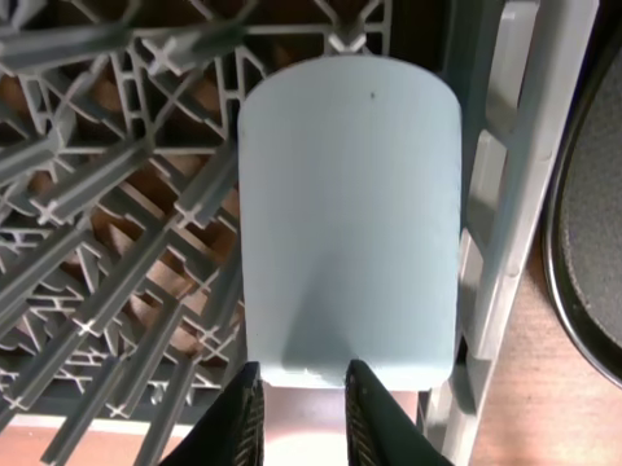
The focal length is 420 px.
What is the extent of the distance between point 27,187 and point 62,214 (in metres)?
0.110

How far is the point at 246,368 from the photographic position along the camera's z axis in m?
0.087

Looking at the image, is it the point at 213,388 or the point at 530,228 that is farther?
the point at 213,388

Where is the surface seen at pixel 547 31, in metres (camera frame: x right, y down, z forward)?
(0.060, -0.051, 0.106)

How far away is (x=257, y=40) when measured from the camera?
19.3 cm

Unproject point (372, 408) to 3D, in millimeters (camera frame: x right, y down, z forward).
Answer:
(10, 29, 70)

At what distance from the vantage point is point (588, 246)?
23.9cm

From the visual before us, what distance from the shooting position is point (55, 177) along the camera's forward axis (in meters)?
0.230

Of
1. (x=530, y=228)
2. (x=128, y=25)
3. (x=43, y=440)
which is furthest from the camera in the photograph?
(x=43, y=440)

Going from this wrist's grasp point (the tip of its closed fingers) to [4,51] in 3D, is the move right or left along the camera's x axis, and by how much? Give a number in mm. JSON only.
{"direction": "left", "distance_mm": 91}

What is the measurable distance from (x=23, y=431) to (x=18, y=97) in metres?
0.314

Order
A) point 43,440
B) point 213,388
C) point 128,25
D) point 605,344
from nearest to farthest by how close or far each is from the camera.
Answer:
point 128,25, point 605,344, point 213,388, point 43,440

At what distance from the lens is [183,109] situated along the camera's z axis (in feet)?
0.660

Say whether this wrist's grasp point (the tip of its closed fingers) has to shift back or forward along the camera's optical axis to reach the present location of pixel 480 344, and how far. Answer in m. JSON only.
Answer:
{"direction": "forward", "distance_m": 0.060}

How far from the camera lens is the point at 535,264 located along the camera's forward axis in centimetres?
25.0

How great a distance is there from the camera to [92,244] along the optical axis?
0.251m

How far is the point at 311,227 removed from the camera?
0.105m

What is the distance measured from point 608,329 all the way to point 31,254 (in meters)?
0.345

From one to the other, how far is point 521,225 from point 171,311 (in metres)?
0.207

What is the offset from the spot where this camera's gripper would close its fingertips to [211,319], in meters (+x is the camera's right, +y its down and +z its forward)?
(-0.040, 0.002, 0.081)

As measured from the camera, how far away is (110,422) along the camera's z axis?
31.3cm

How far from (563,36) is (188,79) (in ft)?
0.512

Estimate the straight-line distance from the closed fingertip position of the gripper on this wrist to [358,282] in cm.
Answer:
2.6

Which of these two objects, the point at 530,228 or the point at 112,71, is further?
the point at 112,71

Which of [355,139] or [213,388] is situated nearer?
[355,139]

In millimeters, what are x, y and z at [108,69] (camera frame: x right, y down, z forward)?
(-100, -81, 206)

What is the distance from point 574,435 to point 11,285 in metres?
0.390
